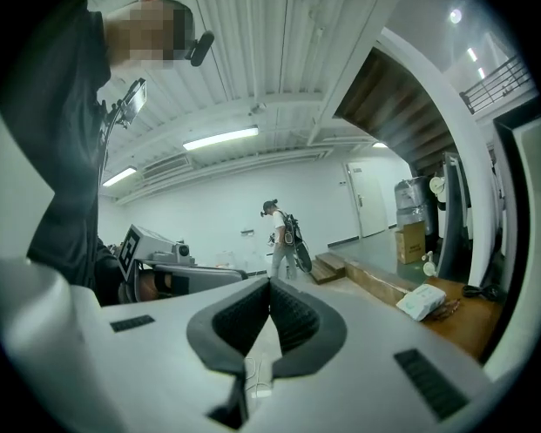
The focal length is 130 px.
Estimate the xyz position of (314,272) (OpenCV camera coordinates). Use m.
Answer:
(0.814, 1.023, 2.251)

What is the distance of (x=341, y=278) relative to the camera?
1929 millimetres

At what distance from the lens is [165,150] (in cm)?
200.3

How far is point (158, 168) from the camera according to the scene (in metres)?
2.250

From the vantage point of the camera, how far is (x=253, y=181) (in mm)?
3037

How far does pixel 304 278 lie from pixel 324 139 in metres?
2.753

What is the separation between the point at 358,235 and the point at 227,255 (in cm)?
312.8

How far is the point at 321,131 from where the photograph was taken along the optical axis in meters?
2.190

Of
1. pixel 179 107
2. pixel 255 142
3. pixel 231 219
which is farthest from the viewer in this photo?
pixel 231 219

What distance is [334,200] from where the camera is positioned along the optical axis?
3.022 m

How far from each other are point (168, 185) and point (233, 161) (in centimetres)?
175.8

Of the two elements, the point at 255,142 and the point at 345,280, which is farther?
the point at 255,142

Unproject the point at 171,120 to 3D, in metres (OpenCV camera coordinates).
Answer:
(-1.516, -1.463, 1.457)

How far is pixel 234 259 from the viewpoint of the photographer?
9.589 ft

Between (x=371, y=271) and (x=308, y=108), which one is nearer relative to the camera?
(x=371, y=271)

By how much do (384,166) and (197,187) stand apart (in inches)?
208.61

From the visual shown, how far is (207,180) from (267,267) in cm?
252.3

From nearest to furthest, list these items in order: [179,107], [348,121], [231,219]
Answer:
1. [179,107]
2. [348,121]
3. [231,219]

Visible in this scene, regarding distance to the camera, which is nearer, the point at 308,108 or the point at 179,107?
the point at 179,107

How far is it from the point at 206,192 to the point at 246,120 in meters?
1.914

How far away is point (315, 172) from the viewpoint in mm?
3064

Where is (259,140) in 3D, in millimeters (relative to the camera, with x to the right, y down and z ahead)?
(-235, -1578, 2518)

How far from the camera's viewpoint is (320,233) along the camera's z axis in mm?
2969
